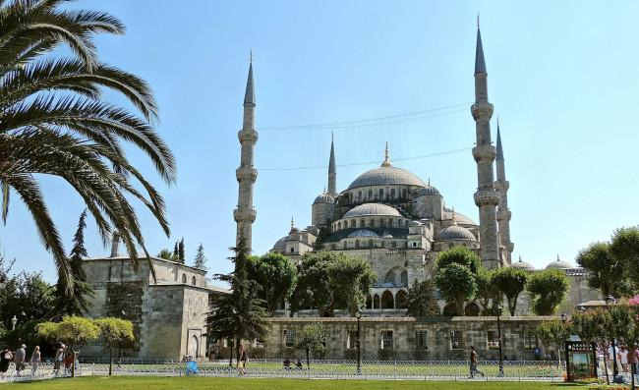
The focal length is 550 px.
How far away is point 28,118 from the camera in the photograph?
777 cm

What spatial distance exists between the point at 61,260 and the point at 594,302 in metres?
22.8

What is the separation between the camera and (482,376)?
646 inches

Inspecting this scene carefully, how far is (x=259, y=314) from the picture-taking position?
76.1 ft

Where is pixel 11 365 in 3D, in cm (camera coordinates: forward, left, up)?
(1892, 1060, -588)

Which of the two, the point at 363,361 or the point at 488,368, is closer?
the point at 488,368

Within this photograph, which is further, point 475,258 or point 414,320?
point 475,258

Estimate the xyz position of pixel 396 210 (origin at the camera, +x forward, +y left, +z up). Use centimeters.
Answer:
(5375, -754, -154)

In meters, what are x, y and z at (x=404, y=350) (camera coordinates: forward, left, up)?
(24.88, -3.84, -7.02)

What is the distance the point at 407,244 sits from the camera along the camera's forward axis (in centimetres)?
4609

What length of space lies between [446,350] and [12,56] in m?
21.3

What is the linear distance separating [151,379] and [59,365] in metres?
5.21

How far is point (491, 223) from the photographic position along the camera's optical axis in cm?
3800

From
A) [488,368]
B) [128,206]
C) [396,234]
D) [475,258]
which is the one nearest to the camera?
[128,206]

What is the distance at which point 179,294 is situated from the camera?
25078mm

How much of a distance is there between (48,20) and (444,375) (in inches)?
563

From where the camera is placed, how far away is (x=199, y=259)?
211 feet

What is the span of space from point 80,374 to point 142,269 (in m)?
8.97

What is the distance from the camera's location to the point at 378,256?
153ft

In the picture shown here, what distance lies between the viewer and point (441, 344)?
2445cm

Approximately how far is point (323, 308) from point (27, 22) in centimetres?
3224

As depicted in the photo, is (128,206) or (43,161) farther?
(128,206)

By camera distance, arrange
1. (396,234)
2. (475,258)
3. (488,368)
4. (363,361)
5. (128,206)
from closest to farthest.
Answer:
(128,206), (488,368), (363,361), (475,258), (396,234)
